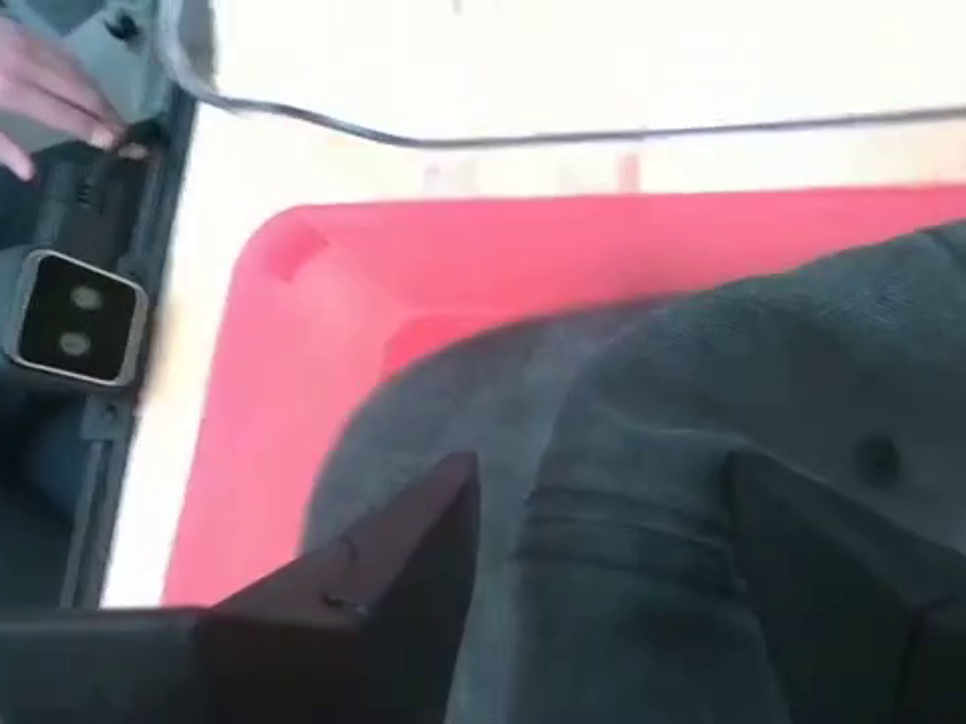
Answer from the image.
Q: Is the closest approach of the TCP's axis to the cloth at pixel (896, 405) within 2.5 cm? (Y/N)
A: N
